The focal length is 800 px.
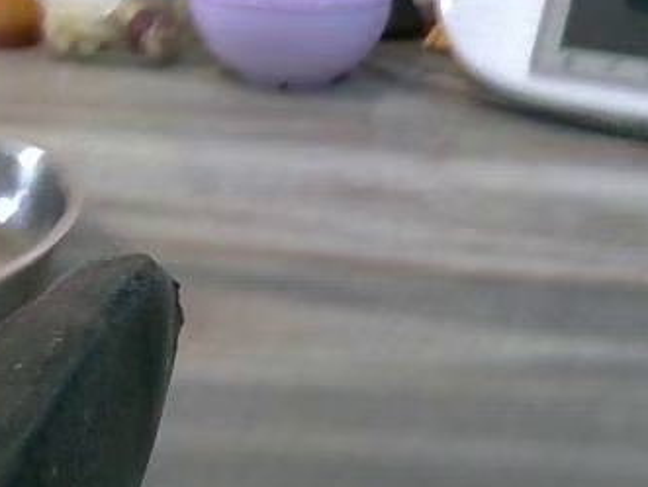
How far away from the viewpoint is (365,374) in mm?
263

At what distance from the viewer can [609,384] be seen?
26.3 cm

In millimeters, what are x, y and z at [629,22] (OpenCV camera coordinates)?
(186, -135, 482)

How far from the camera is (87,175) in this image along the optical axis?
1.308 feet

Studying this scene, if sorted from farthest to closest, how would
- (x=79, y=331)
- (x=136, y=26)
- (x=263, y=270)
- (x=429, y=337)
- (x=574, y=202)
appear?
(x=136, y=26)
(x=574, y=202)
(x=263, y=270)
(x=429, y=337)
(x=79, y=331)

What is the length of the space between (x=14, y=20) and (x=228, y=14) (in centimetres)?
19.1

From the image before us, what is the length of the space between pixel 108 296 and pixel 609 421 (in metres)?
0.203

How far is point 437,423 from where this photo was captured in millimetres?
242

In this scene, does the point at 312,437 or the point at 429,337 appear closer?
the point at 312,437

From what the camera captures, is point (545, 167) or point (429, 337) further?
point (545, 167)

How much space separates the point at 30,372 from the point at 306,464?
6.44 inches

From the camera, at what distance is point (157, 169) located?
1.342 feet

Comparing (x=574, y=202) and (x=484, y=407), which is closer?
(x=484, y=407)

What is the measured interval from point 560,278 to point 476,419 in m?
0.105

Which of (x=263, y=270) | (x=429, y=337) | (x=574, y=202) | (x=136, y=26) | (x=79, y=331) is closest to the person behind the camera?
(x=79, y=331)

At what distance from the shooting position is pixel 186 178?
40.1 centimetres

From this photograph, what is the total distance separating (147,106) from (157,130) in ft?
0.154

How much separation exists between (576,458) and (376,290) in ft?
0.353

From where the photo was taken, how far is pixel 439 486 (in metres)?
0.219

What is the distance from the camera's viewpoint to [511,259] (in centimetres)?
34.0

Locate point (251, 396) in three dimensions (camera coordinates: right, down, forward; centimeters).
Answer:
(-2.2, 4.8, 25.1)

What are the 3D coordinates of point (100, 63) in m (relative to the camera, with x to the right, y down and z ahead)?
(-0.160, -0.129, 0.582)

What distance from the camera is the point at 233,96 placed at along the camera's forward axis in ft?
1.721
